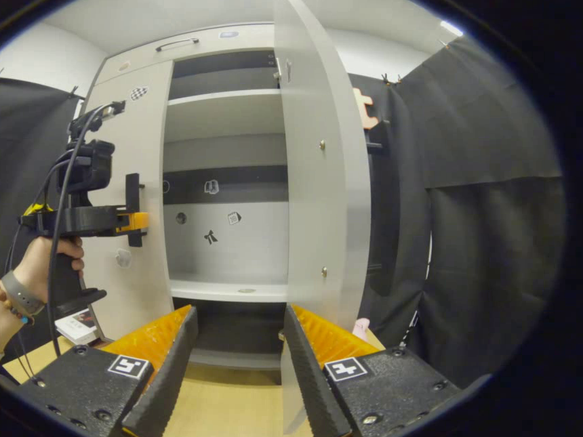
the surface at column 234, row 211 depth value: 63.5 cm
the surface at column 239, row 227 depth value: 64.0 cm
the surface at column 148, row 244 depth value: 33.6 cm
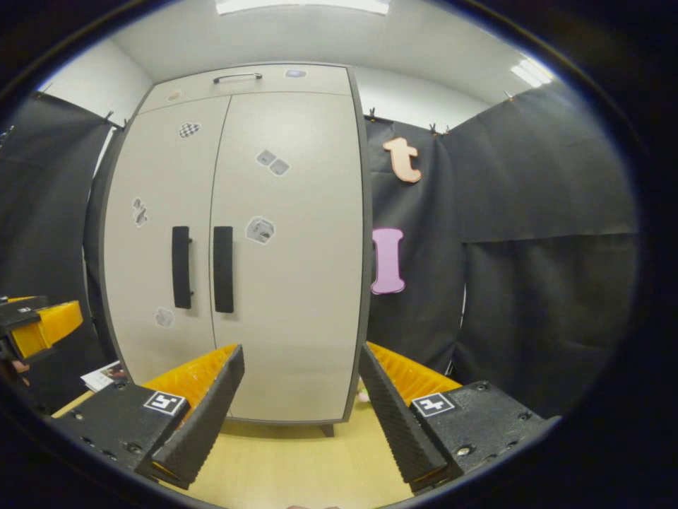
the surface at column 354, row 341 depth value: 38.1 cm
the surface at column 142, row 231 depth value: 28.1 cm
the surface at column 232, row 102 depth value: 30.8 cm
